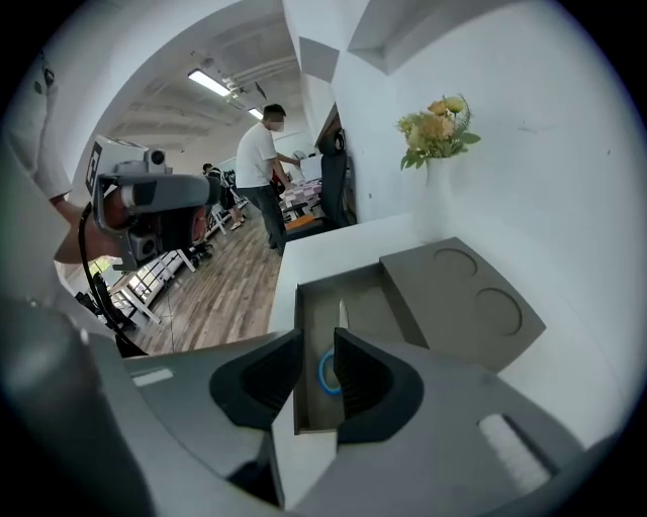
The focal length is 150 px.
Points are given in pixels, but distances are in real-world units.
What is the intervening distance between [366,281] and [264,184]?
59.49 inches

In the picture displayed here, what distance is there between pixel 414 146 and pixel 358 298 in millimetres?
365

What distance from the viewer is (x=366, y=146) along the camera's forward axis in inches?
25.22

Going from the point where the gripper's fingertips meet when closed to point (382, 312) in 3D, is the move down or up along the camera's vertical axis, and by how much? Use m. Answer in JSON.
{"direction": "down", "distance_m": 0.043}

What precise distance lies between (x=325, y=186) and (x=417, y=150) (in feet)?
3.437

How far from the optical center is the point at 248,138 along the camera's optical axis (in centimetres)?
116.7

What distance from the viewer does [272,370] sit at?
0.222 ft

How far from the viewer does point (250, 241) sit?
2.770 meters

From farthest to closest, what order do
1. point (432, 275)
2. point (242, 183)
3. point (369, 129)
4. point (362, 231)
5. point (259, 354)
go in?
point (242, 183) > point (369, 129) > point (362, 231) > point (432, 275) > point (259, 354)

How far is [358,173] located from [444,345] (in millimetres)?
975

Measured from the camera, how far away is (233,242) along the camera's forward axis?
302.4cm

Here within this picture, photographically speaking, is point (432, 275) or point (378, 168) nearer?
point (432, 275)

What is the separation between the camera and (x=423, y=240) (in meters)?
0.364

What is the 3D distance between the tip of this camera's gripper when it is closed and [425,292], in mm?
183

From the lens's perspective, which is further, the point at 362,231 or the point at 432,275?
the point at 362,231

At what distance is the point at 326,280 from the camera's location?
294 millimetres

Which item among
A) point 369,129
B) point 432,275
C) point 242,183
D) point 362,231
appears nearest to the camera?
point 432,275

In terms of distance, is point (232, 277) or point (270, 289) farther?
point (232, 277)

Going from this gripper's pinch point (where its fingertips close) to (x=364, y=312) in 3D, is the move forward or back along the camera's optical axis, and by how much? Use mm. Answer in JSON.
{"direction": "forward", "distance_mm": 140}

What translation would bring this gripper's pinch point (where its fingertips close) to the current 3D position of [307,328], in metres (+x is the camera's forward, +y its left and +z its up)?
(0.139, 0.020, -0.073)

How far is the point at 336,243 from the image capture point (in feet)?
1.484

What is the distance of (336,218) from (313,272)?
0.780m

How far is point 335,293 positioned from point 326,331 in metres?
0.080

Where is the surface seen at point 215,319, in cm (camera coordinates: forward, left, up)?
(131.1, 110.5, -66.1)

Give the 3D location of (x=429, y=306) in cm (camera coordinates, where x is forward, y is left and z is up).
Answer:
(17.9, -14.5, -7.0)

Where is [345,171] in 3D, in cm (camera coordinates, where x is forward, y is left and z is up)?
(87.2, -13.6, 52.6)

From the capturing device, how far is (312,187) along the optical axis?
140.0cm
